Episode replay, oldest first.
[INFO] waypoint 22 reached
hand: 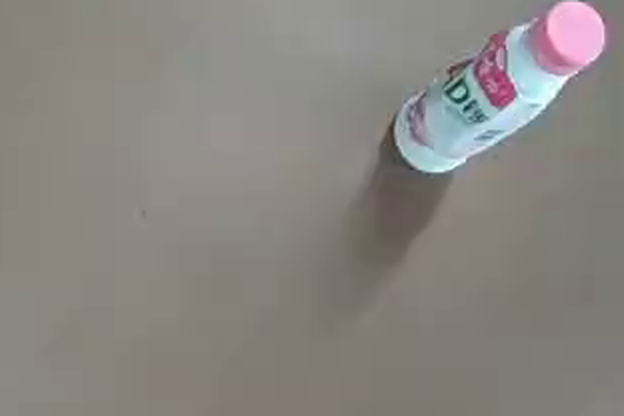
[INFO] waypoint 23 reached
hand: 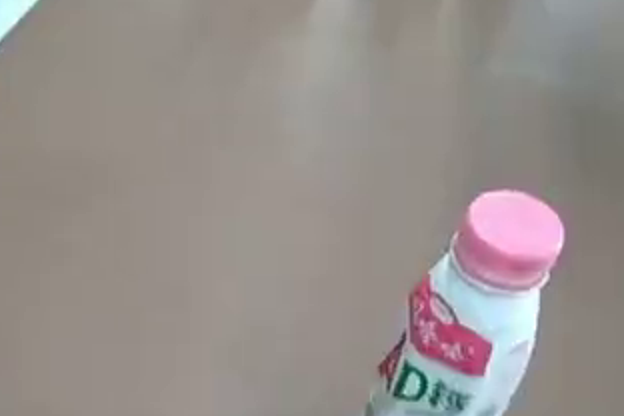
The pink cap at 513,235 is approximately 3.9 cm in width.
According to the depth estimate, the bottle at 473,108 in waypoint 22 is 52.4 cm from the camera.
